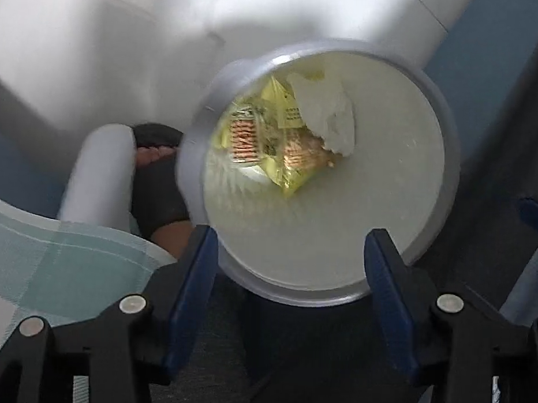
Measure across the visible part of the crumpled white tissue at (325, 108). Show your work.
True size ≈ 9.8 cm
Edges: (314, 78), (345, 157)
Size in pixels = √((345 − 314)² + (157 − 78)²) = 85 px
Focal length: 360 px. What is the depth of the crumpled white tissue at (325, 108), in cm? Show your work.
Distance = focal length × true size ÷ size in pixels = 360 × 9.8 ÷ 85 = 41.5 cm
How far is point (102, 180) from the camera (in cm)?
27.9
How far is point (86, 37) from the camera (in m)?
0.378
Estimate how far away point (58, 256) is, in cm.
18.3
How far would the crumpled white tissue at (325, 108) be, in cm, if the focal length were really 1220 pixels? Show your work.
Distance = focal length × true size ÷ size in pixels = 1220 × 9.8 ÷ 85 = 140.7 cm
